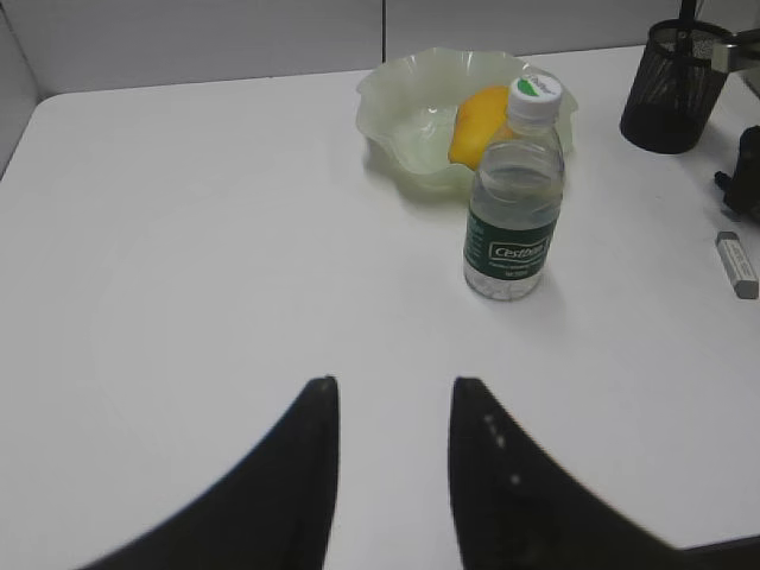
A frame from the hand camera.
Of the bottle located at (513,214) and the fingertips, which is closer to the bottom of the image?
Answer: The fingertips are closer to the bottom edge than the bottle located at (513,214).
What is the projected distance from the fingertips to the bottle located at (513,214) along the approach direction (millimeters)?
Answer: Around 275 millimeters to go.
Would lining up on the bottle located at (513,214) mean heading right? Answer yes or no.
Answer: yes
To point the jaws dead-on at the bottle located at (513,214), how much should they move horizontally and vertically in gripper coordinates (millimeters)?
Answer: Shift 84 millimeters to the right and 33 millimeters down.
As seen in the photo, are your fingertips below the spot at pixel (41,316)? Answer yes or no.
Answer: Yes.
